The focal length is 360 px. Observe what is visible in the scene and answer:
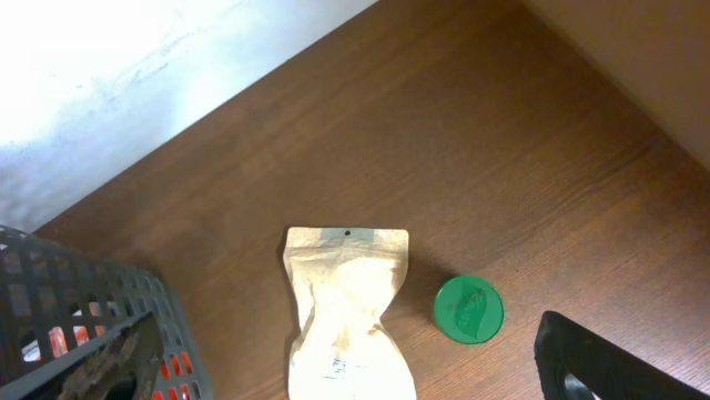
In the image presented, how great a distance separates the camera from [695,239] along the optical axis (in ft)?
1.318

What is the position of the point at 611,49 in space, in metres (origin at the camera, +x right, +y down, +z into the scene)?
(0.326, -0.187, 0.447)

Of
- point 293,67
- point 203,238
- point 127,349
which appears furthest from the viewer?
point 293,67

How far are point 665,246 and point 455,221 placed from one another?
0.761 feet

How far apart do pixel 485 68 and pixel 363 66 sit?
0.177 metres

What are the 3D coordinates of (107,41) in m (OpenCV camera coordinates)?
(-0.275, -0.176, 0.400)

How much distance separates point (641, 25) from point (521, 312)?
347 millimetres

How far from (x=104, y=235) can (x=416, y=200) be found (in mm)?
469

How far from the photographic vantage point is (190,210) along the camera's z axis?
1.733 ft

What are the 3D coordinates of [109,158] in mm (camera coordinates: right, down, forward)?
(-363, -61, 535)

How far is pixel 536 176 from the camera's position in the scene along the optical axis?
0.453 m

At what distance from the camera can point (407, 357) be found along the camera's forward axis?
0.421 metres

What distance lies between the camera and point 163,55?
1.478 ft

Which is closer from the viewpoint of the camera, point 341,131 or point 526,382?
point 526,382

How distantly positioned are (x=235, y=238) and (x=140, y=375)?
0.435 meters

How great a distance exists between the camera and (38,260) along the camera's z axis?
0.991ft

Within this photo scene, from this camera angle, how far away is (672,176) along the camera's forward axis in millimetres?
424

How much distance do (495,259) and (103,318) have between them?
1.364 ft

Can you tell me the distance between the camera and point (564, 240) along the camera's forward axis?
42.6 cm

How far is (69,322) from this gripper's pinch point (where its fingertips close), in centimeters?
30.5

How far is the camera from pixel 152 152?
1.870 feet

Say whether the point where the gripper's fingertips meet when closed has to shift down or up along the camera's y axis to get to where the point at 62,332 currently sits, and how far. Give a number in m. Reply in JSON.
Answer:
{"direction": "down", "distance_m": 0.069}

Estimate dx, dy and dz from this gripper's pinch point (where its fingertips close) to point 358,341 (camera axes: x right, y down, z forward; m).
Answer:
(0.008, 0.123, 0.302)

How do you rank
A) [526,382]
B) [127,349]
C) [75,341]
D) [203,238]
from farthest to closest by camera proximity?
1. [203,238]
2. [526,382]
3. [75,341]
4. [127,349]

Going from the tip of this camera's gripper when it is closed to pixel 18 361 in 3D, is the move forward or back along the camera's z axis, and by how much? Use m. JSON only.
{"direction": "forward", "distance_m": 0.132}

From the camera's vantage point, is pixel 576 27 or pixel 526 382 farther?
pixel 576 27
